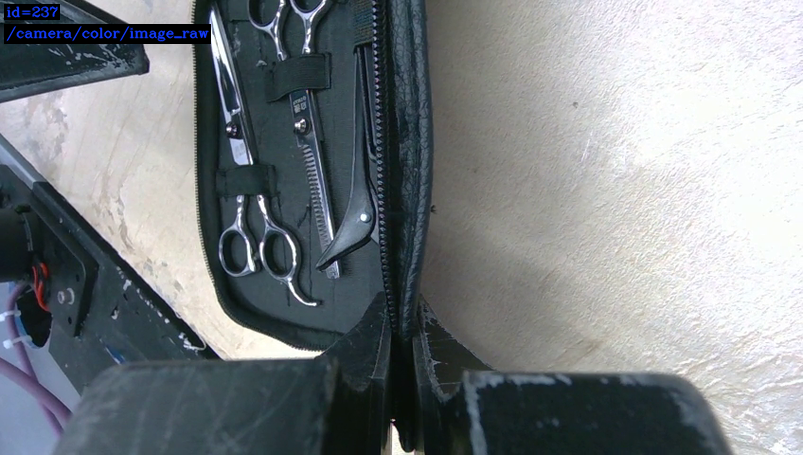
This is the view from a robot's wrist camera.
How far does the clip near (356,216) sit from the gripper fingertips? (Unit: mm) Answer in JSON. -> {"estimate_mm": 45}
